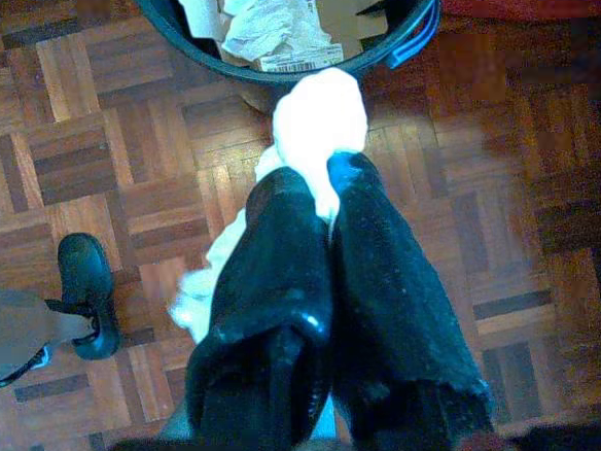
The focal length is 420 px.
The surface at (226, 91) appears at a camera distance of 65 cm.
Taking depth into account, the surface at (288, 1) and the surface at (226, 91) are 20 cm apart.
From the lens, the surface at (117, 235) is about 67 cm away.
In this photo, of the surface at (288, 1) and the surface at (236, 135), the one closer to the camera is the surface at (288, 1).
Relative to the camera, the surface at (50, 382) sits at a depth of 68 cm.
